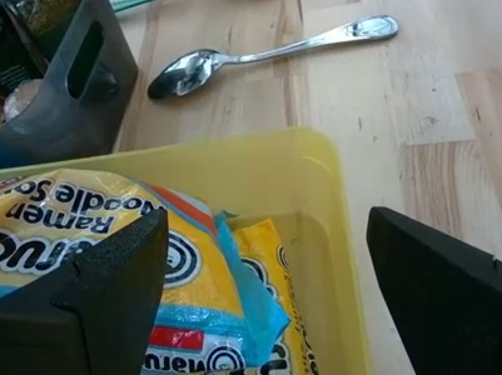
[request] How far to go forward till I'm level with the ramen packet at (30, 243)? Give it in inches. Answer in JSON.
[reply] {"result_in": 0.7}
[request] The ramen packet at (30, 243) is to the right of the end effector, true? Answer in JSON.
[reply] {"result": false}
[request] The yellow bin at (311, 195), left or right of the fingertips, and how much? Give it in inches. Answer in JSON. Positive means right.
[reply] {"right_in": 1.1}
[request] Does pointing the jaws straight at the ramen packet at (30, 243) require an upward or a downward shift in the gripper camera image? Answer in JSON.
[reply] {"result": "down"}
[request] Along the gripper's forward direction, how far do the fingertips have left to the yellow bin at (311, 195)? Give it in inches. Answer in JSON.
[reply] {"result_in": 3.5}
